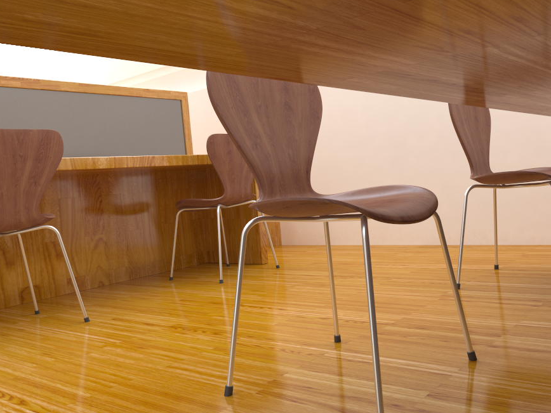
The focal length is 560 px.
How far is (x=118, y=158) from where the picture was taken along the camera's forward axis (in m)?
2.39

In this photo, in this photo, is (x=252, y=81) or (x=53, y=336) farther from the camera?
(x=53, y=336)

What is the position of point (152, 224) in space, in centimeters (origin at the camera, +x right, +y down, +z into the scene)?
(-67, 10, 307)

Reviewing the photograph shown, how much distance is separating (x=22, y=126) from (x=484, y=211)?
2363 millimetres

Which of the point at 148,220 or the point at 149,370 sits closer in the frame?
the point at 149,370

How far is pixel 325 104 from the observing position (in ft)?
11.9

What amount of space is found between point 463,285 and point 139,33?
1827mm

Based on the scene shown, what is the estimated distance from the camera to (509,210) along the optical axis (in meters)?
2.95

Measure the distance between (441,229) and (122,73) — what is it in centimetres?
429

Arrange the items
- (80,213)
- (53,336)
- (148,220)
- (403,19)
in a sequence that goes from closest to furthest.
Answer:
(403,19) < (53,336) < (80,213) < (148,220)

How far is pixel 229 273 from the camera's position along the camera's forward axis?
113 inches

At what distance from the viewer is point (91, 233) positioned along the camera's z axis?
9.13ft

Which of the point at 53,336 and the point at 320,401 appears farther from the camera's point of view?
the point at 53,336

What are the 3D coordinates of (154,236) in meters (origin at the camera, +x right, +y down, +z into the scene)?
(-0.66, 0.17, 3.07)

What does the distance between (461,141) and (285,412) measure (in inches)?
51.5

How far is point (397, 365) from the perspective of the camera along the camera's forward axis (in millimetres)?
1255

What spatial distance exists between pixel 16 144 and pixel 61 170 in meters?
0.40

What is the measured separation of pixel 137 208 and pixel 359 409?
219cm

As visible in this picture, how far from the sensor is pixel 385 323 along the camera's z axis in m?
1.62

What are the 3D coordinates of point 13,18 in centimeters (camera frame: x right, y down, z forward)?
(-18, -13, 40)

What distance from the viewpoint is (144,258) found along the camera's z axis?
3016 millimetres

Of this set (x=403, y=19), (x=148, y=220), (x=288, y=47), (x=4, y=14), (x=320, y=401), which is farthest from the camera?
(x=148, y=220)

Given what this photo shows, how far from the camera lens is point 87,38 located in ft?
1.52
